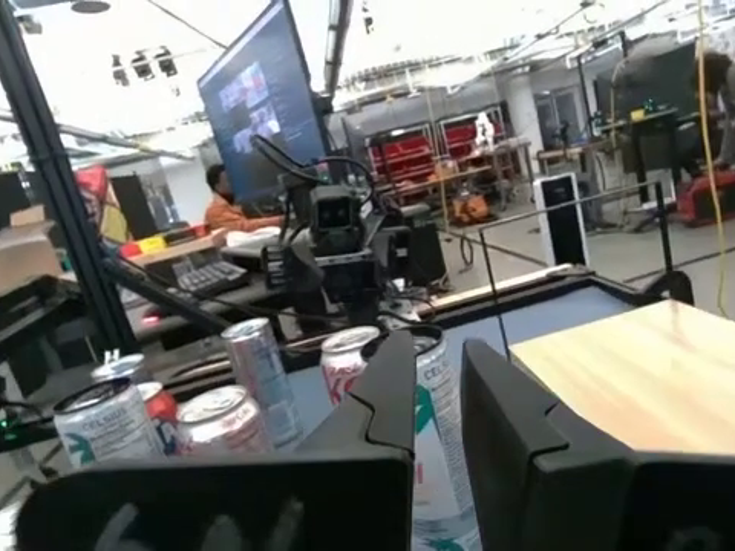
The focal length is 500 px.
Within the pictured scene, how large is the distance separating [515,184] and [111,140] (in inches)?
133.59

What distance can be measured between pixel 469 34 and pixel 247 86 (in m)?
3.617

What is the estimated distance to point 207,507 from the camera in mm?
36

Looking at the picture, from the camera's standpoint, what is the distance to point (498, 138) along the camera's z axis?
4499 mm

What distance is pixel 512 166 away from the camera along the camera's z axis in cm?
440.1

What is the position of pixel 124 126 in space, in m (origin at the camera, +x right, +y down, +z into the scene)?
(-1.938, -1.195, 4.060)

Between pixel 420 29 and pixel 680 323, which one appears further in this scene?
pixel 420 29

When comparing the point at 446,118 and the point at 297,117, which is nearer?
the point at 297,117

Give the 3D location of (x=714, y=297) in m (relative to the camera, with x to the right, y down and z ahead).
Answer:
(1.816, 0.117, 2.469)

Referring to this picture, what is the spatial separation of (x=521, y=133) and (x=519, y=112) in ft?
0.625

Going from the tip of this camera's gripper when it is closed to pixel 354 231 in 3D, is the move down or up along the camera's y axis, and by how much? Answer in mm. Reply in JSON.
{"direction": "up", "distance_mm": 72}

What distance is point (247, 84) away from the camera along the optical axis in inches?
46.96

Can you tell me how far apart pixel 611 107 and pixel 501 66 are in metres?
1.033

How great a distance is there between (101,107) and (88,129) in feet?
0.663

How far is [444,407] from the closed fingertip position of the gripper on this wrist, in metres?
0.203

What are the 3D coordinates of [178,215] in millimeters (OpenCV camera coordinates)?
(-1579, -506, 4237)

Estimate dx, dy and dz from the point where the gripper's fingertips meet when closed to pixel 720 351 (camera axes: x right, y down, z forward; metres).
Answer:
(0.285, 0.046, 0.295)

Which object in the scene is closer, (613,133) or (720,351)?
(720,351)

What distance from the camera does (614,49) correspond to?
13.670ft

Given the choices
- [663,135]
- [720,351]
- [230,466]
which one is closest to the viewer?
[230,466]

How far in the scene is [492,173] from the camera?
14.357 feet

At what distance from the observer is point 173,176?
416.9cm

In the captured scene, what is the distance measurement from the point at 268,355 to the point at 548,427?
494 millimetres

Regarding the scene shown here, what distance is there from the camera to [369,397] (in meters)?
0.076

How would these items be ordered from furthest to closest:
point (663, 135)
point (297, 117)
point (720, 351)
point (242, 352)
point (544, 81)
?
point (544, 81)
point (663, 135)
point (297, 117)
point (242, 352)
point (720, 351)

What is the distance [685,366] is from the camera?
39.3cm

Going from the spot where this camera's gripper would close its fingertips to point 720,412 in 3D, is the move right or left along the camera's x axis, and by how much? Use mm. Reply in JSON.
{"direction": "right", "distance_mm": 225}
